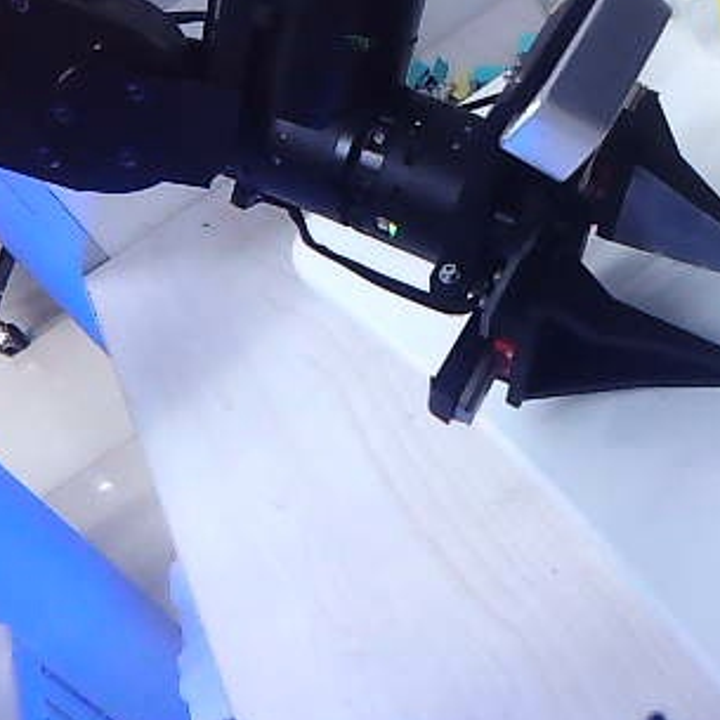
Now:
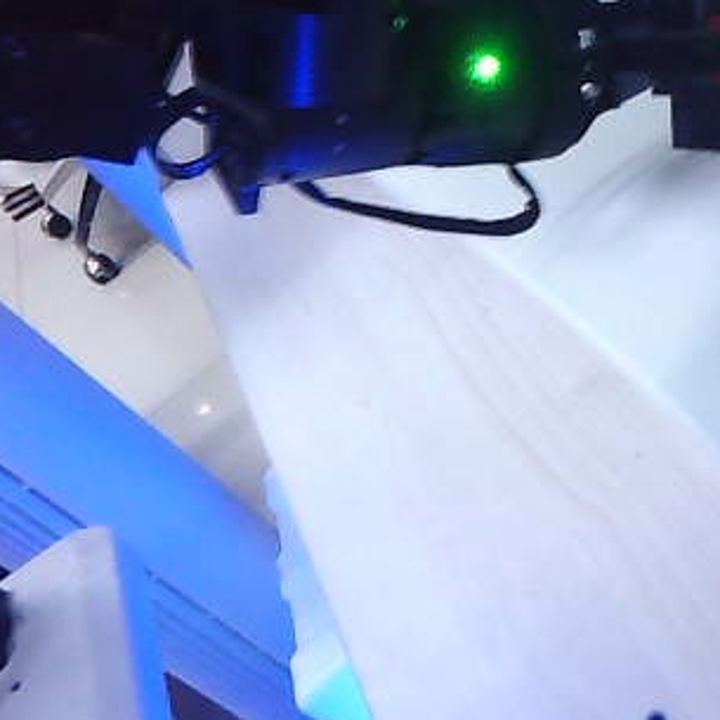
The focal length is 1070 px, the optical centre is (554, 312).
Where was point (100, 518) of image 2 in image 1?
out of view
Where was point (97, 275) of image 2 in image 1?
[5, 346]
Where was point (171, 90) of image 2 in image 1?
moved
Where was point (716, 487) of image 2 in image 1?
[628, 604]
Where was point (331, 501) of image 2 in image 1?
[242, 605]
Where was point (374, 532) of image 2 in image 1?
[284, 639]
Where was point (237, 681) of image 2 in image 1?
out of view
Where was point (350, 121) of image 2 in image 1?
moved
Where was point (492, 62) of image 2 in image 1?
moved
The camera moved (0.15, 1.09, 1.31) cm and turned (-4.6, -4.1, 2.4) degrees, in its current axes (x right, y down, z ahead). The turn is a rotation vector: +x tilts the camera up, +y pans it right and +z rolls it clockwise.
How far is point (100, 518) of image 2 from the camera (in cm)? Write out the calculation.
Same point in image 1: out of view, so can't triangulate
Depth by eye ≈ 84.3 cm
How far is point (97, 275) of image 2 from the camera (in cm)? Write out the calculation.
Same point in image 1: (5, 346)
Lens distortion: small
Without the rotation = (5, 346) rotated by (4.6, 4.1, -2.4) degrees = (99, 281)
Shift in y = 281 − 275 = 6 px, too small to triangulate
Depth by eye ≈ 261.3 cm
